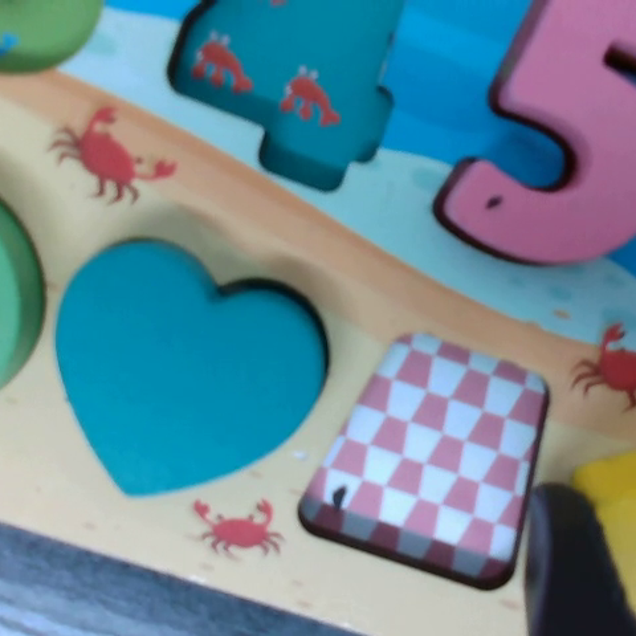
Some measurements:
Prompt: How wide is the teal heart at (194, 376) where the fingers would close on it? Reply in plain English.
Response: From the image, the width of the teal heart at (194, 376) is estimated at 2.9 cm.

